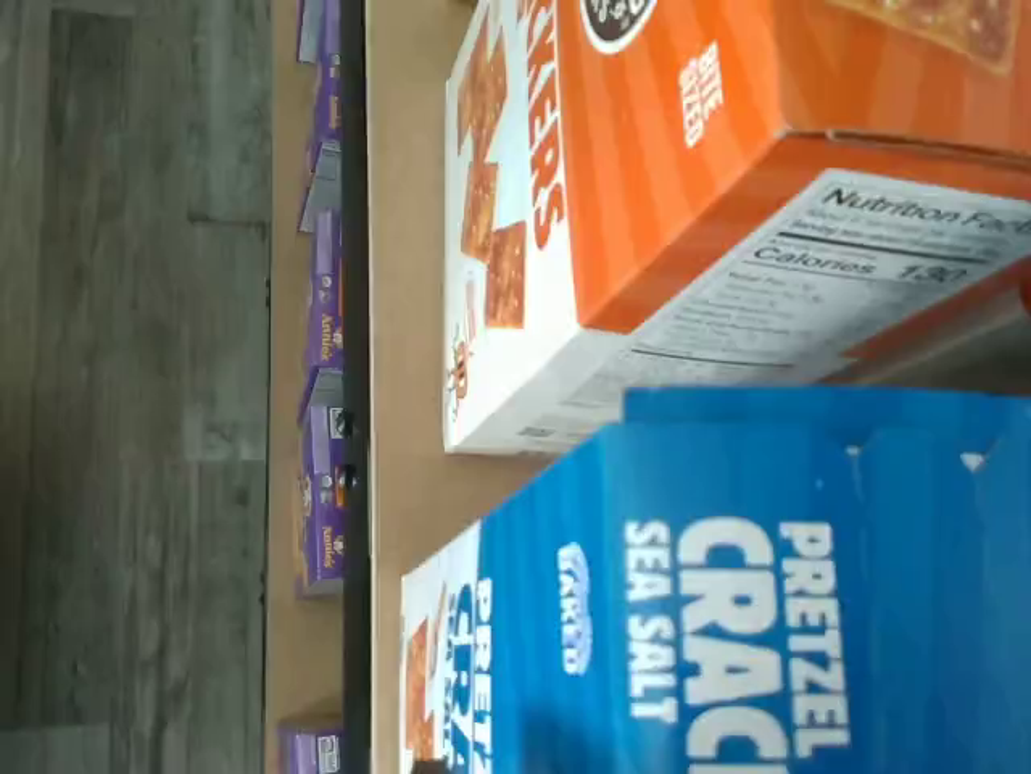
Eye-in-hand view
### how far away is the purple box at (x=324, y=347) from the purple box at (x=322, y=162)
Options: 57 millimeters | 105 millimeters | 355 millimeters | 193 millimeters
193 millimeters

